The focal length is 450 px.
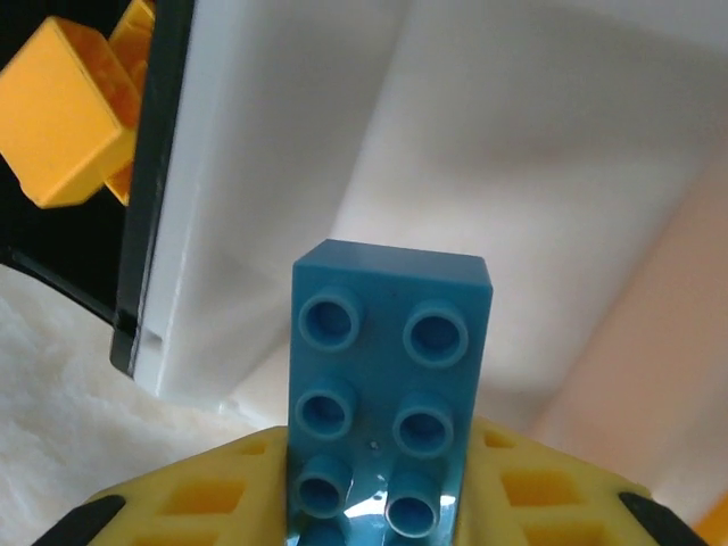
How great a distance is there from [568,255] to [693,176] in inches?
1.55

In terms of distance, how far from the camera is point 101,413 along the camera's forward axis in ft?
0.891

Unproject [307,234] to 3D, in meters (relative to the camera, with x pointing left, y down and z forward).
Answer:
(0.019, -0.014, 0.147)

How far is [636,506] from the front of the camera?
60 millimetres

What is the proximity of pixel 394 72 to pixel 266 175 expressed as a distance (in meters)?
0.066

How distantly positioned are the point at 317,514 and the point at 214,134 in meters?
0.076

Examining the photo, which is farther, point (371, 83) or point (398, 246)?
point (398, 246)

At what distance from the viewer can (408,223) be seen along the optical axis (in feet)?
0.527

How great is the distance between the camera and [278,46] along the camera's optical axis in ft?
0.306

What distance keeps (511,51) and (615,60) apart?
29 millimetres

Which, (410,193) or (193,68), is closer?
(193,68)

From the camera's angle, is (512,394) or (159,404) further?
(159,404)

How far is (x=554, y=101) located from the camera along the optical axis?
0.438 ft

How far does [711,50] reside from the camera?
11.7cm

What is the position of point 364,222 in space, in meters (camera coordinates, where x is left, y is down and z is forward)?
(0.000, -0.020, 0.164)

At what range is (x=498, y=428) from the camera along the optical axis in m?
0.085

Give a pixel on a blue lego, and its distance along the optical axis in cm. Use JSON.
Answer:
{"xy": [388, 388], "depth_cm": 7.4}

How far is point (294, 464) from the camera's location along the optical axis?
81mm
